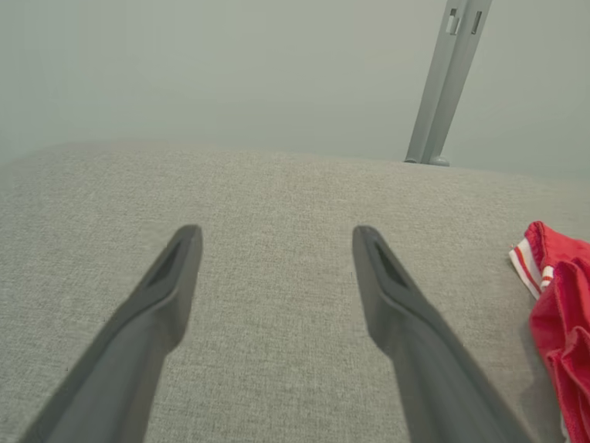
Depth-wise, which is further back, the point at <395, 141> or the point at <265, 264>? the point at <395, 141>
how far is it the point at <265, 264> to the point at <387, 305> 18.5 cm
Tell me if the point at <294, 27> is beyond 30 cm from the camera. (Y/N) Y
What's the straight distance from the point at <395, 141> over to the point at <444, 64>? 15.3 cm
Based on this photo, what's the distance between the point at <294, 27> and the point at <158, 29>? 23.7 cm
Report the depth value at the point at <387, 305>. 8.2 cm
